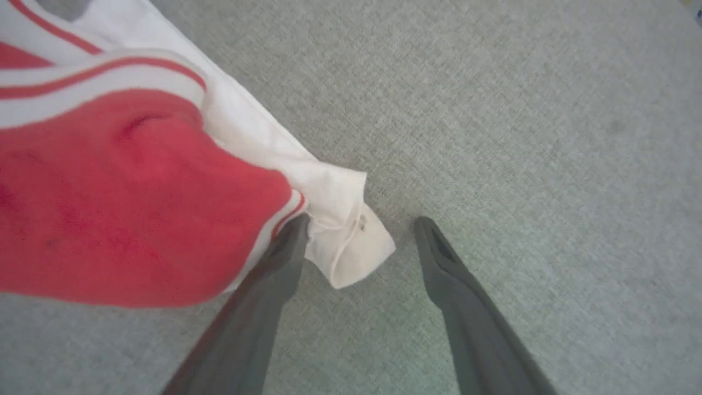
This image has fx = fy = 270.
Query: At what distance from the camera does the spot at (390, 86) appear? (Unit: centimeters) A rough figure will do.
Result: 10 centimeters.
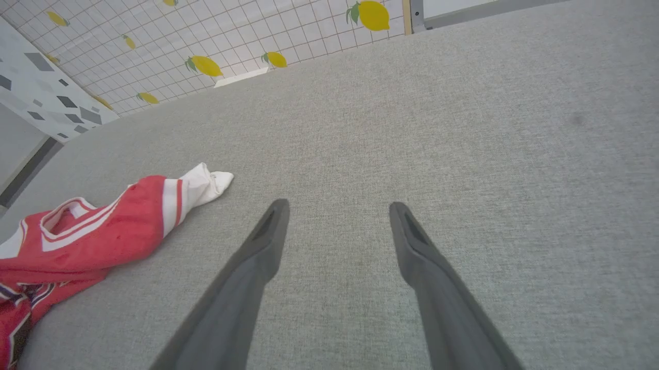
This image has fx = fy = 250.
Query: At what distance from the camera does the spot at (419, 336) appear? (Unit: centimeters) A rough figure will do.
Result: 13 centimeters.
